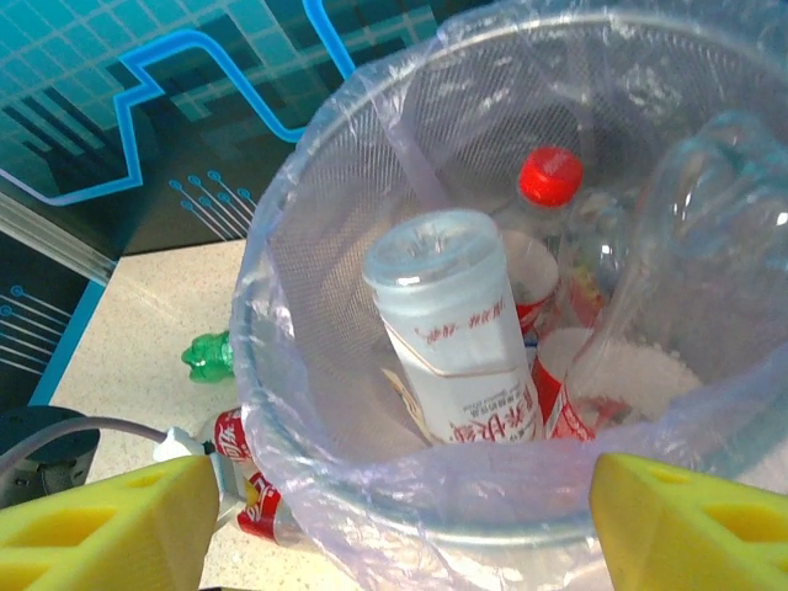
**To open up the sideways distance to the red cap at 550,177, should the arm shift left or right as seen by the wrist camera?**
Left

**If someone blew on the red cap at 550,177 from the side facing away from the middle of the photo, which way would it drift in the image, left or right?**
Left

